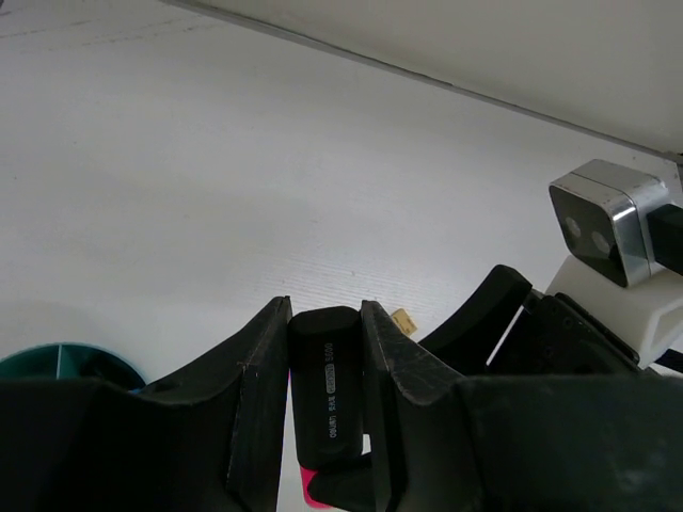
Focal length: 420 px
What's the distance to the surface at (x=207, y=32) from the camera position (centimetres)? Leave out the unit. 56.0
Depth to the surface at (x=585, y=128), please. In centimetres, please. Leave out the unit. 74.8
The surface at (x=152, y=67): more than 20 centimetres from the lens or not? yes
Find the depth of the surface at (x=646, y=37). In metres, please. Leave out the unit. 0.576
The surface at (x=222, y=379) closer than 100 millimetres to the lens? yes
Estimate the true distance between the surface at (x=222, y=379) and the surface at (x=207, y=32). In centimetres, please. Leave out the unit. 60.8
